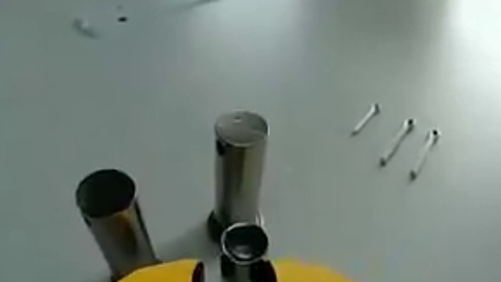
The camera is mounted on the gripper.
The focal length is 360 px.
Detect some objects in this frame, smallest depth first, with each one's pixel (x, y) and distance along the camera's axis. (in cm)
1. shiny metal cylinder: [106, 199], 10.4 cm
2. shiny metal cylinder: [242, 135], 12.8 cm

